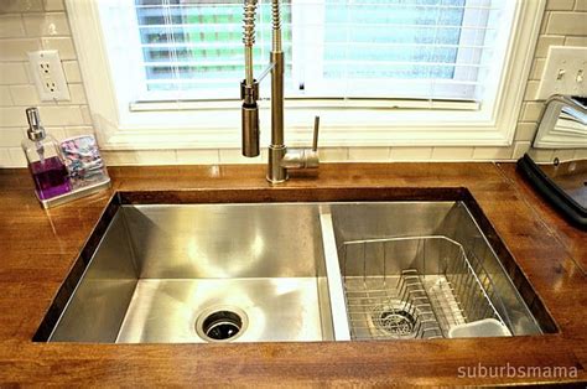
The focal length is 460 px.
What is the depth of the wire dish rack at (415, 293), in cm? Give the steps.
Edges: (350, 334), (510, 330)
Real size ~ 38.1 cm
Size in pixels = sqrt((510 - 350)**2 + (334 - 330)**2) = 160 px
Distance = focal length * real size / size in pixels = 460 * 38.1 / 160 = 109.5 cm
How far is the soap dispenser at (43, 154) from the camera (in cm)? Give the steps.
Edges: (28, 107), (56, 198)
Real size ~ 20.8 cm
Size in pixels = sqrt((56 - 28)**2 + (198 - 107)**2) = 95 px
Distance = focal length * real size / size in pixels = 460 * 20.8 / 95 = 100.7 cm
